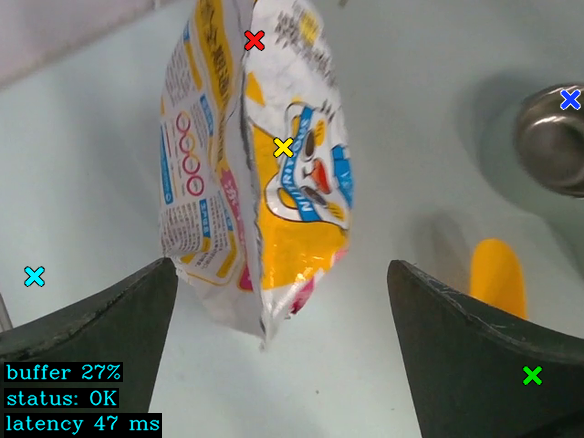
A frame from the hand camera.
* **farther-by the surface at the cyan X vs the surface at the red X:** 9.5 inches
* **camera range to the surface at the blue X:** 17.9 inches
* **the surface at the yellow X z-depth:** 10.8 inches
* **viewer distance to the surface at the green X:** 2.5 inches
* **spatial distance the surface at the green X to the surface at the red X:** 9.6 inches
